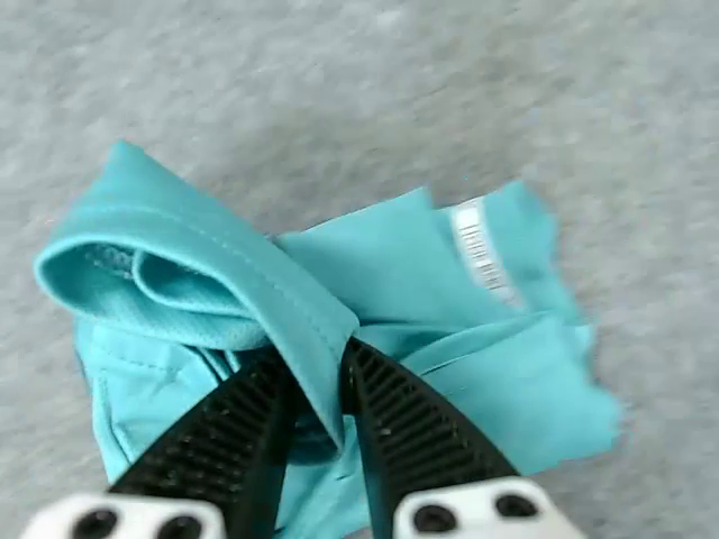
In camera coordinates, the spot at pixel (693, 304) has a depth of 0.222m.
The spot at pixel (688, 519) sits 0.208m from the camera.
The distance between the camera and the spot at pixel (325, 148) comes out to 0.224m.
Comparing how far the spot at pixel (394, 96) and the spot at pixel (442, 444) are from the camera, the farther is the spot at pixel (394, 96).
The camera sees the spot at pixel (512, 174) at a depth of 0.226m.
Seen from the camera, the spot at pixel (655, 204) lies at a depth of 0.226m.
